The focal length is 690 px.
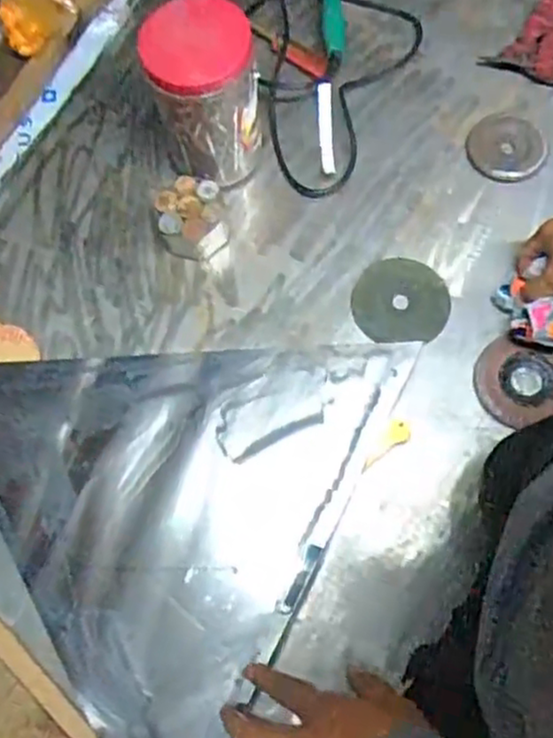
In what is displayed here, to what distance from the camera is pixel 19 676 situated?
59.8cm

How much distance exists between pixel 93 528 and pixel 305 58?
0.571m

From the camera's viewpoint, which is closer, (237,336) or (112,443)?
(112,443)

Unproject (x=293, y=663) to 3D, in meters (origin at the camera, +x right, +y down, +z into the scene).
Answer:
(0.015, 0.256, 0.604)

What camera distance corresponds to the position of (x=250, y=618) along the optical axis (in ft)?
1.837

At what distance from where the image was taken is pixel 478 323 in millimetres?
697

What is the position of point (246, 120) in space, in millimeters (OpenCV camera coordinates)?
(-30, -249, 689)

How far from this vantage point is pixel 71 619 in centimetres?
56.2

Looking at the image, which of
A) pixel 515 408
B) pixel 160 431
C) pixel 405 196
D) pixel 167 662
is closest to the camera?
pixel 167 662

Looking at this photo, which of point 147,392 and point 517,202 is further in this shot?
point 517,202

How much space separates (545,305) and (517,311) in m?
0.036

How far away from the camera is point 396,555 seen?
637 millimetres

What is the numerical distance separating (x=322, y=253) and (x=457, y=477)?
26.7 cm

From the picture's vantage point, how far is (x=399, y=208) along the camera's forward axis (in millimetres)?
739

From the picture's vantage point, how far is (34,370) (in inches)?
24.95

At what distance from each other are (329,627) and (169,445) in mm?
213

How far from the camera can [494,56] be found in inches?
31.03

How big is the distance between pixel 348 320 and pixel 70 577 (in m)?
0.357

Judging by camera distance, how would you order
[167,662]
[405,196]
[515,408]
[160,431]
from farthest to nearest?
[405,196] > [515,408] > [160,431] > [167,662]

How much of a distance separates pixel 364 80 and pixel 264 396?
418 mm

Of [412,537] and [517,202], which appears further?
[517,202]

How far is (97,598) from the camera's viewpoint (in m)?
0.567

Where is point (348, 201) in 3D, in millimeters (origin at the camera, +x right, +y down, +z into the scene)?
(77, -180, 741)
